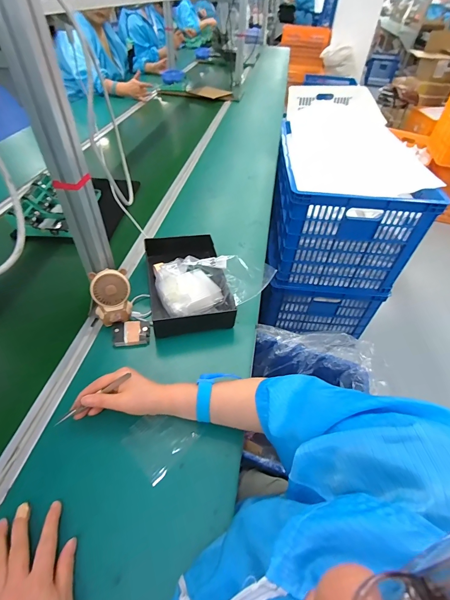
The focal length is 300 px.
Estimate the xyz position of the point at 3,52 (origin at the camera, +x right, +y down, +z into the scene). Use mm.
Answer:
(-256, -286, 349)

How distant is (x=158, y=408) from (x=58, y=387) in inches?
7.39

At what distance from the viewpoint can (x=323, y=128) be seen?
5.318 feet

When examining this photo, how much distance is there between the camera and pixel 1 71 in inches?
14.25

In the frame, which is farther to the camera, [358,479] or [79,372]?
[79,372]

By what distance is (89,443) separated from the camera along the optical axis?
0.455 meters

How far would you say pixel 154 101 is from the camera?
166.5 centimetres

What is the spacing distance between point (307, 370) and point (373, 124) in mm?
1317

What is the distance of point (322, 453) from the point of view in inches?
10.14

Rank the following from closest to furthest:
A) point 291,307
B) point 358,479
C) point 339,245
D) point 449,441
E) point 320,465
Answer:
point 449,441
point 358,479
point 320,465
point 339,245
point 291,307

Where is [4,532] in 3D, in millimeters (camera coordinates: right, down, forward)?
(-268, 282, 368)

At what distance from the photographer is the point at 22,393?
0.752 metres

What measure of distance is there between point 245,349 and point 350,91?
1929 millimetres

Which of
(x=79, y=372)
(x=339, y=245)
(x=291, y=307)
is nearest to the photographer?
(x=79, y=372)

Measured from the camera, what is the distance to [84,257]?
1.840 feet

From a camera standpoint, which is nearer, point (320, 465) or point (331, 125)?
point (320, 465)

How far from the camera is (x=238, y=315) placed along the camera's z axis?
627mm

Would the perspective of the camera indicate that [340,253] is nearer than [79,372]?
No

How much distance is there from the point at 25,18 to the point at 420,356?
2014 mm

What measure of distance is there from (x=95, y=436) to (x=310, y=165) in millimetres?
1432

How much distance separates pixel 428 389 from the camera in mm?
1634

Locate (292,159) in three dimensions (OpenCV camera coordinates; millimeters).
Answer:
(341, -711, 1535)

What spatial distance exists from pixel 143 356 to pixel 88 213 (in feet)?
0.886
